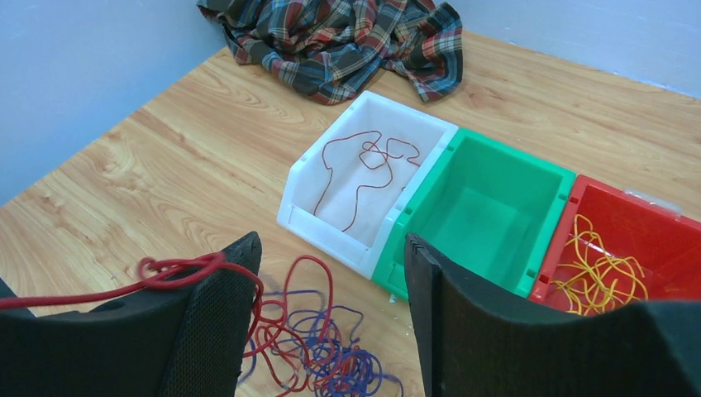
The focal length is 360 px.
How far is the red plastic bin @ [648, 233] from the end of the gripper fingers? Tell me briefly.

33.6 cm away.

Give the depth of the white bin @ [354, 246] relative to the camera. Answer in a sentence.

The depth is 34.6 cm.

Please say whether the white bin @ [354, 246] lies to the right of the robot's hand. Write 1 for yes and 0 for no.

1

